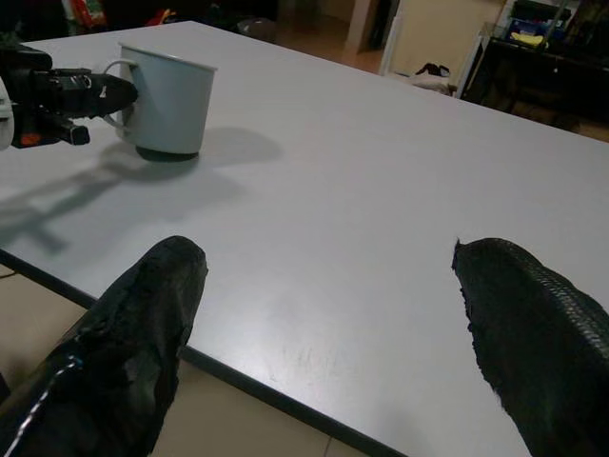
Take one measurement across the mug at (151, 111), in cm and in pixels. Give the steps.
Actual size ≈ 8.4 cm
Opposite edges: (144, 147), (163, 53)
Apparent size = √((163 − 144)² + (147 − 53)²) = 96 px
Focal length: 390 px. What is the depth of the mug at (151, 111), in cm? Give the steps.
Depth = focal length × actual size / apparent size = 390 × 8.4 / 96 = 34.1 cm
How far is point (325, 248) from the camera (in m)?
0.310
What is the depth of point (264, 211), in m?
0.339
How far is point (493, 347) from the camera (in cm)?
8.4
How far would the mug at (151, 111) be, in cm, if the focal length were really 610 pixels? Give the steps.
Depth = focal length × actual size / apparent size = 610 × 8.4 / 96 = 53.4 cm
